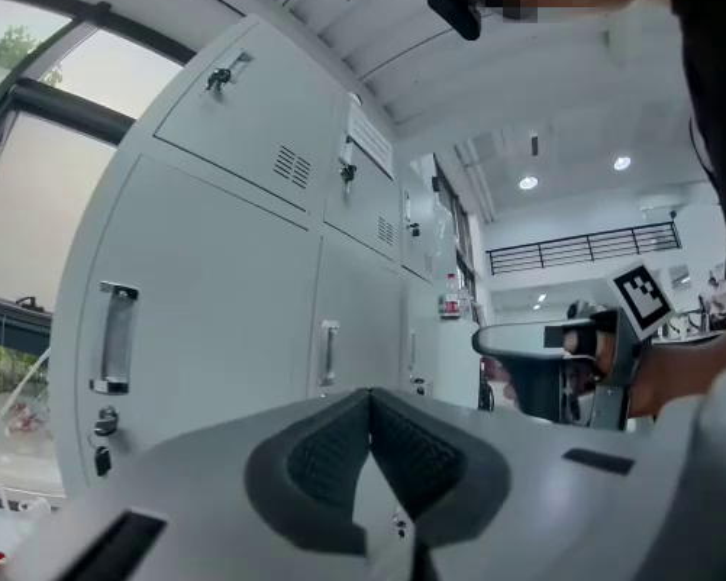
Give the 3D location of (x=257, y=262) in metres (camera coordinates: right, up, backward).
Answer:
(-0.143, 0.036, -0.277)

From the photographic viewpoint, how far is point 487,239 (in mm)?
6049

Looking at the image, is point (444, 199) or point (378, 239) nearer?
point (378, 239)

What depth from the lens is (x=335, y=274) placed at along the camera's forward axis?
1.293 feet

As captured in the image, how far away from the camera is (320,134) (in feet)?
1.290

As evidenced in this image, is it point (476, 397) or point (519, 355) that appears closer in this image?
point (519, 355)

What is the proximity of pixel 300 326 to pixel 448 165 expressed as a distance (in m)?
5.333

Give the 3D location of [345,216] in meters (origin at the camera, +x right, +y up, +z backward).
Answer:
(-0.036, 0.152, -0.433)

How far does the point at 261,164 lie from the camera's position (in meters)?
0.287

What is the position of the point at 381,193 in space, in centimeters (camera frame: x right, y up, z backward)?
(5.1, 26.5, -56.2)

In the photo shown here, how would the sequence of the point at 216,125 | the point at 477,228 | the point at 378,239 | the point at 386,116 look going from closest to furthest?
the point at 216,125 < the point at 378,239 < the point at 386,116 < the point at 477,228

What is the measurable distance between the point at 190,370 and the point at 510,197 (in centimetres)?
731.4

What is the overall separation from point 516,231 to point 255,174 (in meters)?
7.248

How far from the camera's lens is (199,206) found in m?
0.218

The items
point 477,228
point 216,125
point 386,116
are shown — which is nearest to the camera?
point 216,125

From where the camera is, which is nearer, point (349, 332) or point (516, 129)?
point (349, 332)

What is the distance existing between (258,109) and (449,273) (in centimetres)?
101.2

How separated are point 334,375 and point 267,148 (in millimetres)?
395

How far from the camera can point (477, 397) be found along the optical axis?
1.103 metres

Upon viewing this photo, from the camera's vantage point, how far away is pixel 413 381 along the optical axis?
1.842 ft

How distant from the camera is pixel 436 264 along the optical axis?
882mm

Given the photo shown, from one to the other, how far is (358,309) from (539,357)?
12.92 inches

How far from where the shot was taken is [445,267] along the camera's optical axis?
3.268ft
